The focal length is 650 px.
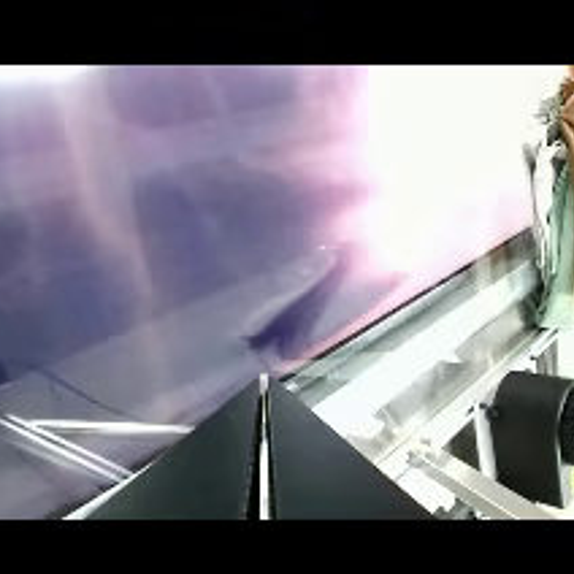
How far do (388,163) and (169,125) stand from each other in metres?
0.24

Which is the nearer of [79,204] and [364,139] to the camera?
[79,204]

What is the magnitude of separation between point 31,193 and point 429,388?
0.45 m

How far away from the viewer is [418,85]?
0.60 m

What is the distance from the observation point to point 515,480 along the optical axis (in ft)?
2.35

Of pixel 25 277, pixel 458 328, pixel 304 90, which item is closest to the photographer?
pixel 25 277

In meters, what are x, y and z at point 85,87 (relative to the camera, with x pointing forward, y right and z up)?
(0.370, -0.115, 0.114)

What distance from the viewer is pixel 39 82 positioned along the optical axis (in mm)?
350

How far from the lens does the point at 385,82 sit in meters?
0.57

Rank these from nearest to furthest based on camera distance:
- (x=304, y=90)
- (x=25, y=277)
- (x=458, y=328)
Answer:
(x=25, y=277) < (x=304, y=90) < (x=458, y=328)

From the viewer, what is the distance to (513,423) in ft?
2.30

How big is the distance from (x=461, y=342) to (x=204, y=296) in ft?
1.17

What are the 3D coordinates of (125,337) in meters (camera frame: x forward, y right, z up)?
(0.404, -0.101, -0.031)

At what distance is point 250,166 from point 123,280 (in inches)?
5.11

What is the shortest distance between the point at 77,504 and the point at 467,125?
1.691 feet

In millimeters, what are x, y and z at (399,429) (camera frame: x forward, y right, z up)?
(628, 108, -137)

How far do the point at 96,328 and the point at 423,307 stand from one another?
36.5 cm

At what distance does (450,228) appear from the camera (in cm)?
67.2

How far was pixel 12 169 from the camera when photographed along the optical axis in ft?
1.12

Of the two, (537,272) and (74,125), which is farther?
(537,272)

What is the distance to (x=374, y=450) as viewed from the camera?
1.973ft

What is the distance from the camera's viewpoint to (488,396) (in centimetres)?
70.7

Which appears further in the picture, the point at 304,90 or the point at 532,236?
the point at 532,236
